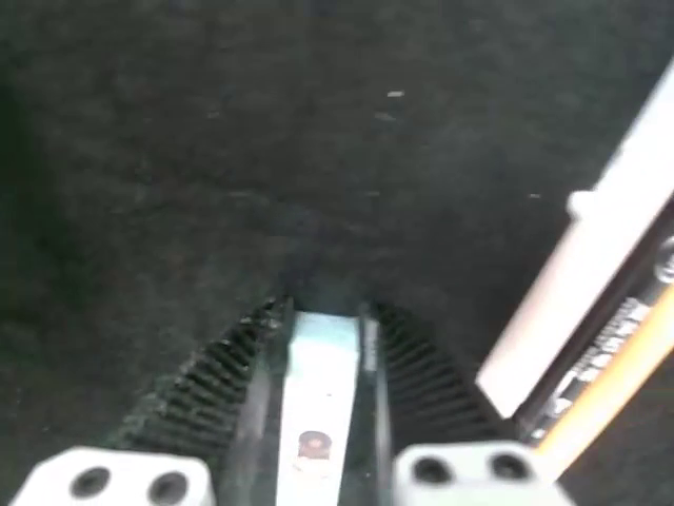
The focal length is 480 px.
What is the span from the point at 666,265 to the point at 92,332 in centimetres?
14.5

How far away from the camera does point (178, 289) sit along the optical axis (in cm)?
12.2

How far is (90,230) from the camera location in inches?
4.55

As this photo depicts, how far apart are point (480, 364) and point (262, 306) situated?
63 millimetres

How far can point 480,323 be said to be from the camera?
127 mm

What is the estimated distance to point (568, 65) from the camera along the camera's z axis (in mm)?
95

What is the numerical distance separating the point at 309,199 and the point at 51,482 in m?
0.07

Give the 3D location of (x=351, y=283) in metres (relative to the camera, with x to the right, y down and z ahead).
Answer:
(0.005, 0.009, 0.121)

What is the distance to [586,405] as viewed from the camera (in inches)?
5.17

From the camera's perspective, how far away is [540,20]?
0.09 metres

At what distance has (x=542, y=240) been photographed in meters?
0.12

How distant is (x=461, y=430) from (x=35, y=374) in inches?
4.68

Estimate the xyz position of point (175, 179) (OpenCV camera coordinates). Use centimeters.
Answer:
(-3.5, -1.5, 10.9)

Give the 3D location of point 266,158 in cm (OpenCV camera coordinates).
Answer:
(-1.4, -2.0, 10.6)

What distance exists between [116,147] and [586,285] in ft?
0.38

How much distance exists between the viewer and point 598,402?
0.426 ft

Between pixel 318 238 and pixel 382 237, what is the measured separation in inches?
0.60

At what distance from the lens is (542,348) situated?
13.0 centimetres

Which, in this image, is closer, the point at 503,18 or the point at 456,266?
the point at 503,18
